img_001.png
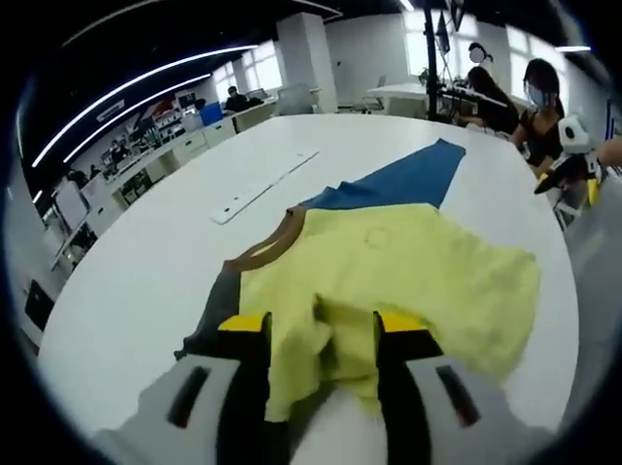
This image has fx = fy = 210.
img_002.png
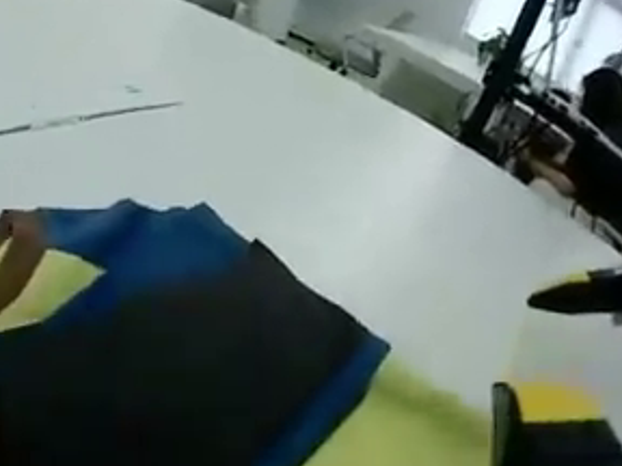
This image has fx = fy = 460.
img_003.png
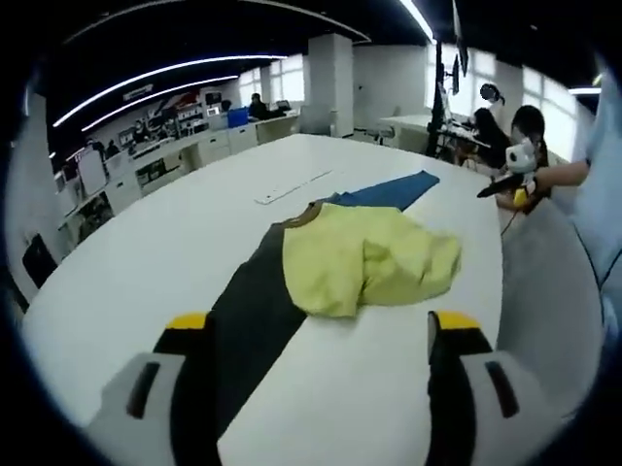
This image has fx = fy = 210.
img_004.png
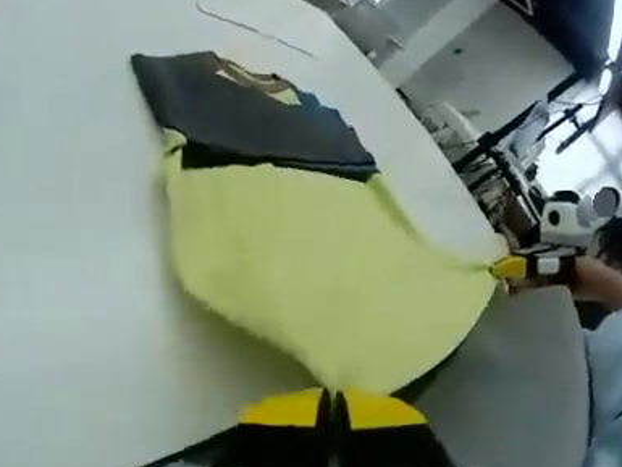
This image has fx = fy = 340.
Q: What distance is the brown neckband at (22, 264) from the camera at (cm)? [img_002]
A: 17.6
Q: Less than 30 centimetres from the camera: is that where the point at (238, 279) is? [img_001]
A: yep
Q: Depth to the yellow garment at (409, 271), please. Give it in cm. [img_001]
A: 18.5
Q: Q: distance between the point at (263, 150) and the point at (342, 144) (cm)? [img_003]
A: 40.4
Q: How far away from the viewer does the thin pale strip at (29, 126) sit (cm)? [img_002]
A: 28.3
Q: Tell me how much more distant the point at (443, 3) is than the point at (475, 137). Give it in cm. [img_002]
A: 312.4
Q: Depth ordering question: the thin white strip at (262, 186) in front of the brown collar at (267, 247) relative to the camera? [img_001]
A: nope
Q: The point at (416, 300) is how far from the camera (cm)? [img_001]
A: 15.9
